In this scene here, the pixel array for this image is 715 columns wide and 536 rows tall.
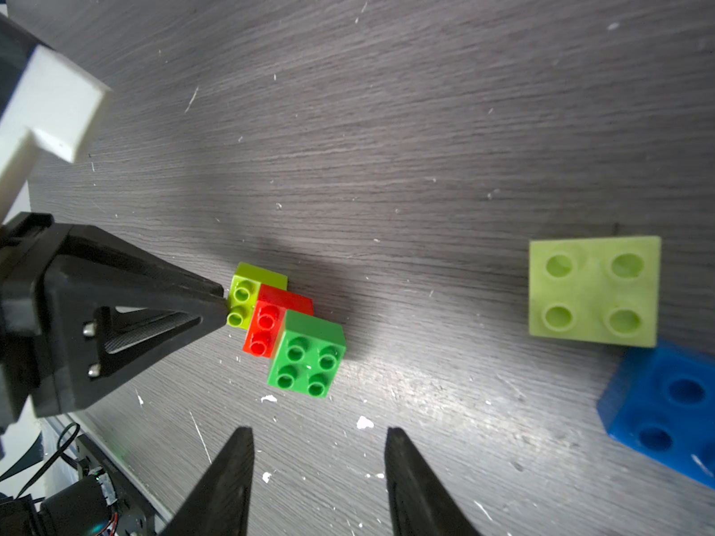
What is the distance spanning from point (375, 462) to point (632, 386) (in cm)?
12.5

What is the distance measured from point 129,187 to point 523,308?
1.109 ft

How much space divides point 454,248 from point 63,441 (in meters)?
0.636

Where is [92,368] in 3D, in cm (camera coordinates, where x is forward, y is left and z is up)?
(12.5, 12.2, -4.3)

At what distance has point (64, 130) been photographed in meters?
0.100

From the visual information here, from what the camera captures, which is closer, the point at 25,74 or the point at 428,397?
the point at 25,74

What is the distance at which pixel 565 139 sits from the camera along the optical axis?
0.121m

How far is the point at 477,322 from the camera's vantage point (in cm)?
14.1

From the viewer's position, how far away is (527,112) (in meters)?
0.125

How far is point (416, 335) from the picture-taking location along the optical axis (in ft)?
0.507

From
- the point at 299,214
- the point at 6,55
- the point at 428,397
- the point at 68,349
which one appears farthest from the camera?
the point at 299,214

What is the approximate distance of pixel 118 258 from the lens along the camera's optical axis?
0.145 m

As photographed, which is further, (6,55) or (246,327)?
(246,327)

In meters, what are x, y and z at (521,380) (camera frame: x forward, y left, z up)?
(0.136, -0.069, -0.045)

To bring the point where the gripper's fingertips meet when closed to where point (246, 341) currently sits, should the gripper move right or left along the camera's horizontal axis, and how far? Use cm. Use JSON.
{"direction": "left", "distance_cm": 5.1}

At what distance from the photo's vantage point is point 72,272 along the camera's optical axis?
0.110 m

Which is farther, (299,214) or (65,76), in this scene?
(299,214)

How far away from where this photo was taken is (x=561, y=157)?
4.80 inches

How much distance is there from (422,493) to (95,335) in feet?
0.472

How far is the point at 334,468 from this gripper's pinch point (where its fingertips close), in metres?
0.116

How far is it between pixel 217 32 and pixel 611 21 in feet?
0.699

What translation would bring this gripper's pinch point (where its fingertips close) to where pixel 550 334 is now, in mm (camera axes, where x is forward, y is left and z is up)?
(18, -76, 30)

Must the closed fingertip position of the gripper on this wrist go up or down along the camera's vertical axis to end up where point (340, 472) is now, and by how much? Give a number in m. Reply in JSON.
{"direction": "down", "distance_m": 0.068}

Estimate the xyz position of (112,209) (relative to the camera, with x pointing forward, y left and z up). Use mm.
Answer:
(296, 263, 58)

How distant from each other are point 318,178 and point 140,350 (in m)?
0.129

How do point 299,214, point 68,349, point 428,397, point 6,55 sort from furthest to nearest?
point 299,214 → point 428,397 → point 68,349 → point 6,55

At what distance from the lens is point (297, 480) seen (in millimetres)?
206
